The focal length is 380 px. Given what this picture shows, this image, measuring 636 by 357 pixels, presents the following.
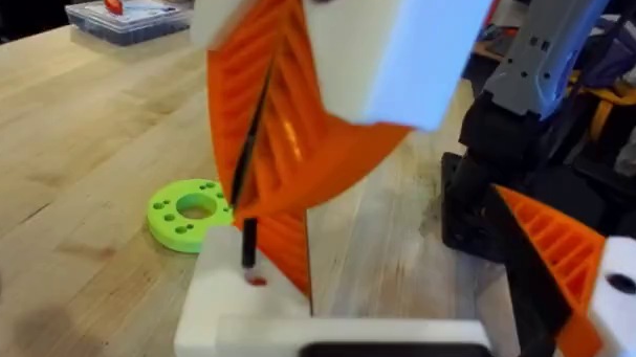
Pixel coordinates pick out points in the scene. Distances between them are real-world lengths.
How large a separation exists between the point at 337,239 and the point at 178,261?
0.158 metres

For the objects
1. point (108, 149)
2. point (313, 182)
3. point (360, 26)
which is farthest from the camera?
point (108, 149)

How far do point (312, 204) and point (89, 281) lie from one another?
0.851ft

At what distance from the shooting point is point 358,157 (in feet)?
0.370

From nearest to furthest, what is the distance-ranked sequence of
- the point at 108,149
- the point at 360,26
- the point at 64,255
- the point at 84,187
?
the point at 360,26
the point at 64,255
the point at 84,187
the point at 108,149

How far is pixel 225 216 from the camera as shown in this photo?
1.183 ft

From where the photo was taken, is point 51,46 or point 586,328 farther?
point 51,46

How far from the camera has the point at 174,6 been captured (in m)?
0.779

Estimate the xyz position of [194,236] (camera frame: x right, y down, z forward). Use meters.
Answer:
(-0.109, 0.051, 0.334)

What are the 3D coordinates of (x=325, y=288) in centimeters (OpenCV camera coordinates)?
(0.7, 9.9, 34.3)

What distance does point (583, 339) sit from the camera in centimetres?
13.1

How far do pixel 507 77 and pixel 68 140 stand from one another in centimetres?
48.3

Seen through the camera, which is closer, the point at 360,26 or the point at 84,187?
the point at 360,26

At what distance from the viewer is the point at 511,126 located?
401 mm

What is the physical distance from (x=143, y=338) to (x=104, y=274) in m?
0.070

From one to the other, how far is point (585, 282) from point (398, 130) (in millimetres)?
98

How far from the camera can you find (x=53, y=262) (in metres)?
0.306

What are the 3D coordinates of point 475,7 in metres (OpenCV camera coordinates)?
(0.038, -0.042, 0.095)

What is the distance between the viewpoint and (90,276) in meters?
0.303

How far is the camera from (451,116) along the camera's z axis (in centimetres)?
71.0

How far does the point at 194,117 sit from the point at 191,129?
3.0 cm

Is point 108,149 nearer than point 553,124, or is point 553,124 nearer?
point 553,124

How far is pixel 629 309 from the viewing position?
0.127 meters
